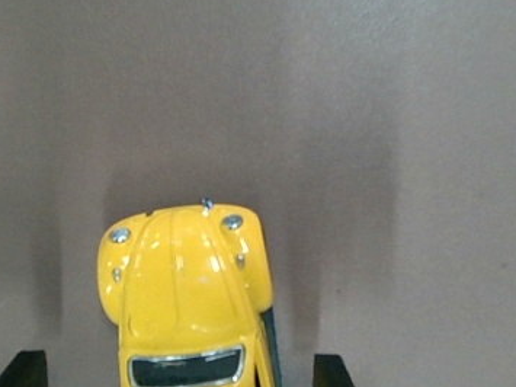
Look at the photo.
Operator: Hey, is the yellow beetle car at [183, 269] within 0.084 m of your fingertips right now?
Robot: Yes
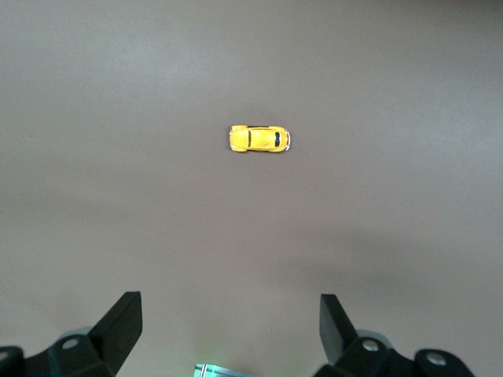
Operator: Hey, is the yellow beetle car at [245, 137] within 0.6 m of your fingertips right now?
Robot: Yes
